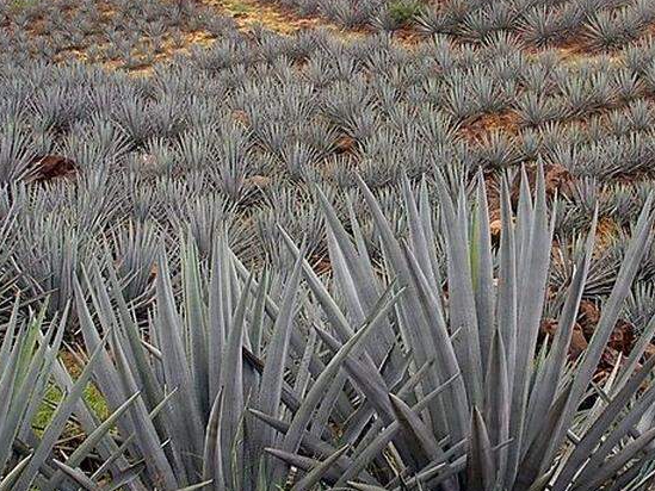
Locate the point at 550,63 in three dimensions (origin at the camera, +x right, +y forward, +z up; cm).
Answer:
(245, 796, 199)

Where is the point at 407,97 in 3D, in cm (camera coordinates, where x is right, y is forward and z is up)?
(82, 753, 151)

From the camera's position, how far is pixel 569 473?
1.42m

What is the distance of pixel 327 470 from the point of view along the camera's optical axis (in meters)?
1.42

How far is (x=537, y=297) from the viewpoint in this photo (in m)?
1.51

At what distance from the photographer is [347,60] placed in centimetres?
888

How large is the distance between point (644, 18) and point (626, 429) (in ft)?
27.9

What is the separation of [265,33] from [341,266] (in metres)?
9.32

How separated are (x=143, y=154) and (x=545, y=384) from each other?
534 cm

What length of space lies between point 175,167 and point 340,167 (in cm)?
127

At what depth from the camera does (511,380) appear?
147 cm

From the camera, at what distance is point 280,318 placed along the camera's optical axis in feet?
4.92

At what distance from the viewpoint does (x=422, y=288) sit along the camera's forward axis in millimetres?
1401

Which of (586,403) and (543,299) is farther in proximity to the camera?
(586,403)

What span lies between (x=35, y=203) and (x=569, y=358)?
2.93 meters

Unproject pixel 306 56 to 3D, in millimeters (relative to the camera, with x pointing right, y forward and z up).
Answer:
(-263, 9625, 2450)

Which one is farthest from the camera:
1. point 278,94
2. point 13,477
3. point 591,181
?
point 278,94

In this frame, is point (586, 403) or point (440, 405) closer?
point (440, 405)

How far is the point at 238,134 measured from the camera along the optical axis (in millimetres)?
6457

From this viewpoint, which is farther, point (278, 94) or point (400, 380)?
point (278, 94)

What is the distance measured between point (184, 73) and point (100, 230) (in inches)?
216

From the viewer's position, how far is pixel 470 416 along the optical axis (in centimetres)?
143

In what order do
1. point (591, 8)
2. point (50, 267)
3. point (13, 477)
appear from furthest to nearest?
point (591, 8)
point (50, 267)
point (13, 477)
